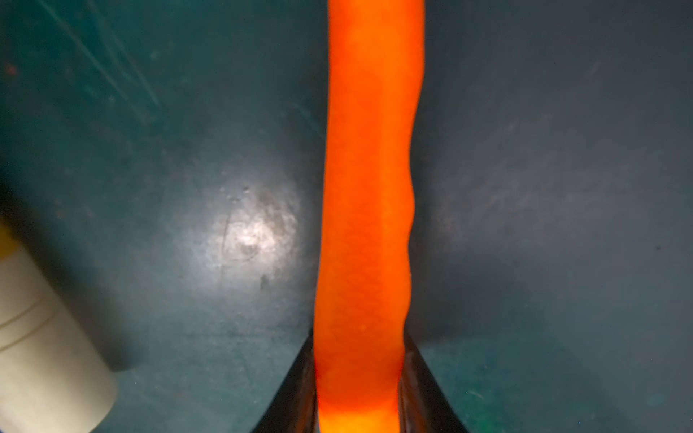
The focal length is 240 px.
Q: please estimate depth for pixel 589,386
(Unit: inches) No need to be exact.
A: About 4 inches.
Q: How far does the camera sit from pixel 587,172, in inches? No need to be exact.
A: About 3 inches.
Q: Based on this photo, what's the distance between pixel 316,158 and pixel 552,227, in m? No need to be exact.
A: About 0.07 meters.
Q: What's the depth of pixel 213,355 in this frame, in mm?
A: About 100 millimeters.
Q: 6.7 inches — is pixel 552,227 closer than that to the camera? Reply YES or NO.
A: YES.
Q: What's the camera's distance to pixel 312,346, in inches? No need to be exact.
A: About 3 inches.
